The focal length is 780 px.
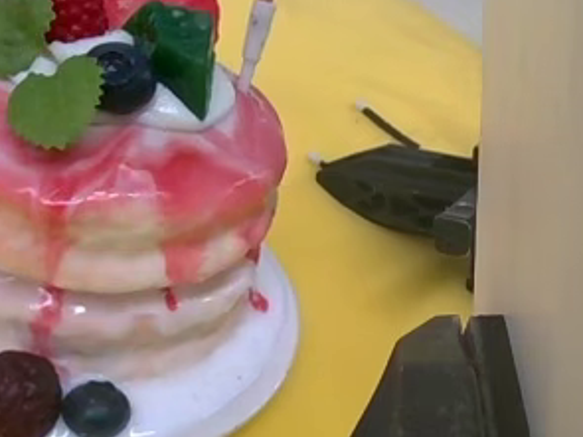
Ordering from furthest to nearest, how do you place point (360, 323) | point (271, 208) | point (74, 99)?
point (360, 323) → point (271, 208) → point (74, 99)

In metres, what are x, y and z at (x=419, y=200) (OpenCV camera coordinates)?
(0.046, -0.006, 0.275)

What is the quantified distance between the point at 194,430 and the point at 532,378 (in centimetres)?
13.5

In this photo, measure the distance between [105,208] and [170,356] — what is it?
4.6cm

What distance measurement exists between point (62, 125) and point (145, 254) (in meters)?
0.033

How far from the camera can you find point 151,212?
0.546ft

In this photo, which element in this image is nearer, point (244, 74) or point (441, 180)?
point (244, 74)

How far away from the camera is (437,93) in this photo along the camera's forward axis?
41.9 centimetres

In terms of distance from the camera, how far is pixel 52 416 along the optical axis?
17.2 centimetres

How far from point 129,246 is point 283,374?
0.060 m

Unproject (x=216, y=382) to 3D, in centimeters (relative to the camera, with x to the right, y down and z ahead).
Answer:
(-1.8, 4.1, 19.8)

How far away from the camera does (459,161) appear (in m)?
0.286

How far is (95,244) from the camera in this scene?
0.167 m

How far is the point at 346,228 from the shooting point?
0.936 ft

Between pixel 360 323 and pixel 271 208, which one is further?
pixel 360 323

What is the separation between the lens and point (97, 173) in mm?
163

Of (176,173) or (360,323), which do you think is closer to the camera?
(176,173)

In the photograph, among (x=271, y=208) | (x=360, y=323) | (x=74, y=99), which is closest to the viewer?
(x=74, y=99)

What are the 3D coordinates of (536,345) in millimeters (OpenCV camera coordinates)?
(21, 11, 63)

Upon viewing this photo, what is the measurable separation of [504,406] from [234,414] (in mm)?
134

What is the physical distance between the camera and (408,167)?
28.6 centimetres

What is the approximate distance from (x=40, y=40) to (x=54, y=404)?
7.5 cm

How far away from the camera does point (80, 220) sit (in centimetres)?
16.2
